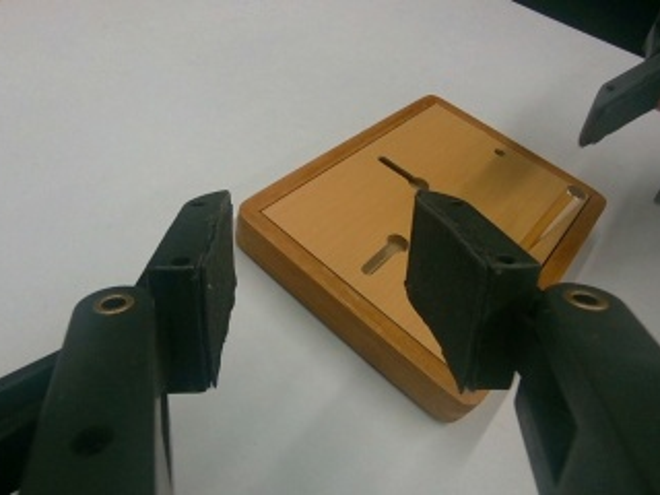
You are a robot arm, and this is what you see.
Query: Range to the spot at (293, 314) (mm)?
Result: 188 millimeters, roughly.
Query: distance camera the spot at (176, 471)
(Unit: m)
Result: Maybe 0.138 meters.
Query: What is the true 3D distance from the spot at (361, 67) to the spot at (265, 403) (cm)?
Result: Approximately 27.5 centimeters.
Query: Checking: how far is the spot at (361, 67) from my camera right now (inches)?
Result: Its depth is about 13.7 inches.
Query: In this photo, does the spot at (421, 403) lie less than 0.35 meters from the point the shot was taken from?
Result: Yes.
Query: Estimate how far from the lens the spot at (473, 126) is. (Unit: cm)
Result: 28.1 centimeters from the camera.
